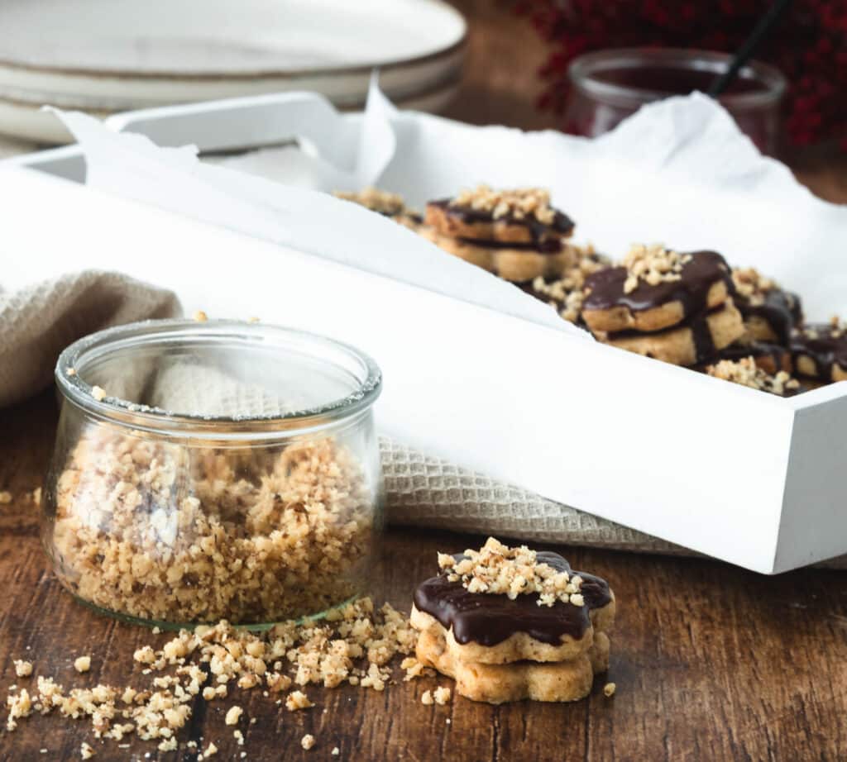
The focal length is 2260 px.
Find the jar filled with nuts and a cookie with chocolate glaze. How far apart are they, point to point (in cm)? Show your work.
Jar filled with nuts: pixel (212, 473), depth ≈ 54.1 cm
Cookie with chocolate glaze: pixel (513, 620), depth ≈ 51.3 cm
Gap in the image plane ≈ 7.8 cm
Depth gap = 54.1 − 51.3 = 2.8 cm
Straight-line distance = √(gap in the image plane² + depth gap²) = √(7.8² + 2.8²) = 8.3 cm
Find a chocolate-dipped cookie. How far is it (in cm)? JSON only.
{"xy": [514, 624], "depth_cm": 51.3}
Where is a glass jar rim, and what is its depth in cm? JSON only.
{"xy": [212, 422], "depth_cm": 53.4}
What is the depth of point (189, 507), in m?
0.537
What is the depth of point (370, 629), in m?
0.543
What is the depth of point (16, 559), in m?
0.578
